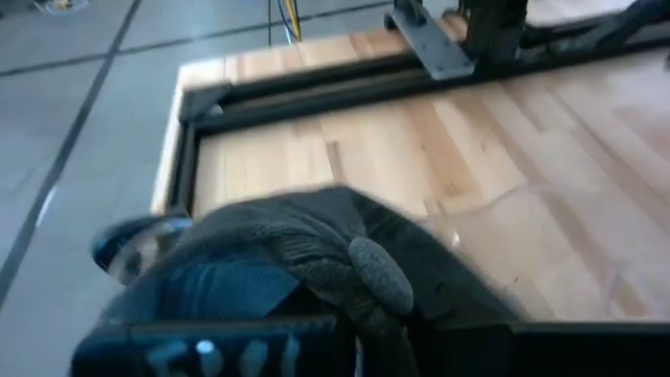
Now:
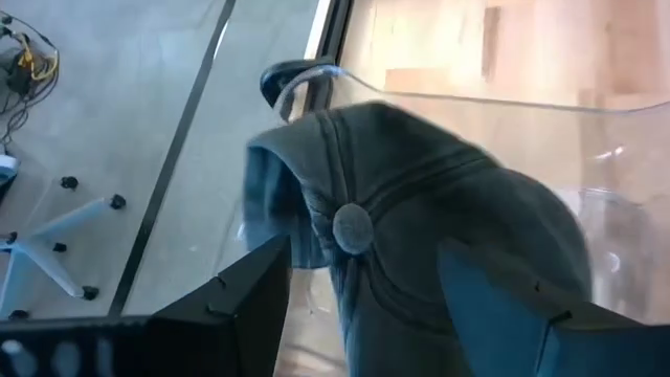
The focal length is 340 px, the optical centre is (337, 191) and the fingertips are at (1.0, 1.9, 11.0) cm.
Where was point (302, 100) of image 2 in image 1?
[152, 258]
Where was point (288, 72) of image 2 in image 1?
[129, 232]
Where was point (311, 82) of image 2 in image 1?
[160, 240]
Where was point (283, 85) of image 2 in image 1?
[122, 245]
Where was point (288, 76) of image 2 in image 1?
[129, 235]
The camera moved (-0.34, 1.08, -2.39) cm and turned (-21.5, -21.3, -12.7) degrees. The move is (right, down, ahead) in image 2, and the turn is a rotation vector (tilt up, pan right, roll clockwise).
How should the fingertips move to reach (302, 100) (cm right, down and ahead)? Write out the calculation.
In image 1: (152, 258)
Lens distortion: small
With the camera's turn undone = (152, 258) rotated by (21.5, 21.3, 12.7) degrees = (297, 103)
Shift in x = 297 - 302 = -5 px, too small to triangulate
Depth ≈ 33.9 cm
Right of the camera = (x - centre x) * depth / focal length = (302 - 337) * 33.9 / 340 = -3.5 cm
Down from the camera = (y - centre y) * depth / focal length = (100 - 191) * 33.9 / 340 = -9.1 cm
Offset = (right, down, depth) - fingertips = (-3.5, -9.1, 33.9) - (1.0, 1.9, 11.0) = (-4.5, -11.0, 22.9) cm
Is that point where the fingertips would close? no
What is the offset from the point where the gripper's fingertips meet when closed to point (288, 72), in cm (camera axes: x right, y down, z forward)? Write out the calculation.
In image 1: (129, 232)
Lens distortion: small
With the camera's turn undone = (129, 232) rotated by (21.5, 21.3, 12.7) degrees = (281, 75)
Shift in x = 281 - 288 = -7 px, too small to triangulate
Depth ≈ 32.9 cm
Right of the camera = (x - centre x) * depth / focal length = (288 - 337) * 32.9 / 340 = -4.7 cm
Down from the camera = (y - centre y) * depth / focal length = (72 - 191) * 32.9 / 340 = -11.5 cm
Offset = (right, down, depth) - fingertips = (-4.7, -11.5, 32.9) - (1.0, 1.9, 11.0) = (-5.7, -13.4, 21.9) cm
Is that point where the fingertips would close? no
